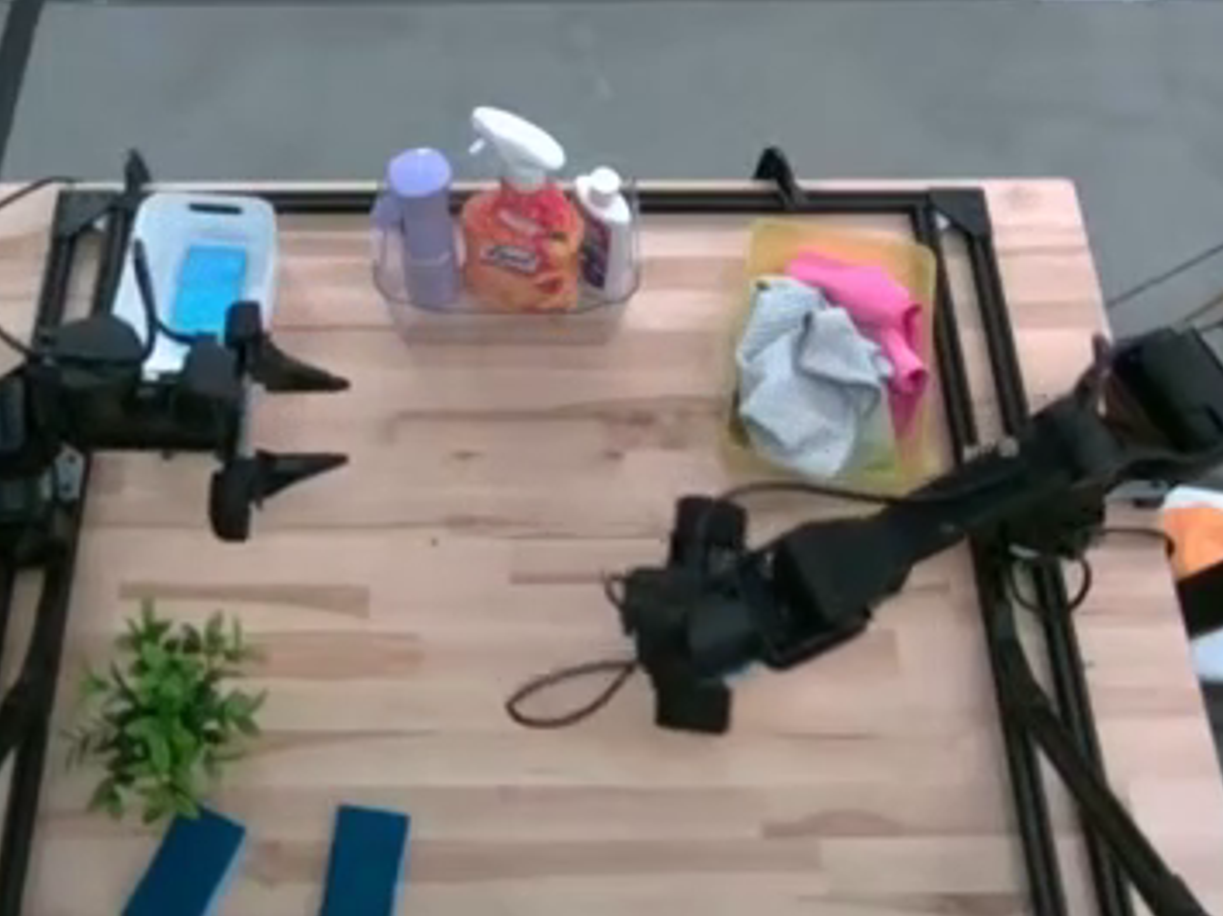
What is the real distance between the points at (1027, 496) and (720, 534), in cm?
28.0
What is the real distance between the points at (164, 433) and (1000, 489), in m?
0.58
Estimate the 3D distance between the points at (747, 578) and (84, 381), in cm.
47.6
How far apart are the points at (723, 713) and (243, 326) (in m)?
0.49
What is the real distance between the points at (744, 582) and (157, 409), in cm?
44.8
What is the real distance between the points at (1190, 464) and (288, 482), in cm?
61.1
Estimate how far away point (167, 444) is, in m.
0.84
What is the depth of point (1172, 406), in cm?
66.8
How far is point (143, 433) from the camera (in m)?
0.83
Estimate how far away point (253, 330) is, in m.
0.87
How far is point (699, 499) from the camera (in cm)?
90.2
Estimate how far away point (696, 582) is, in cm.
85.0
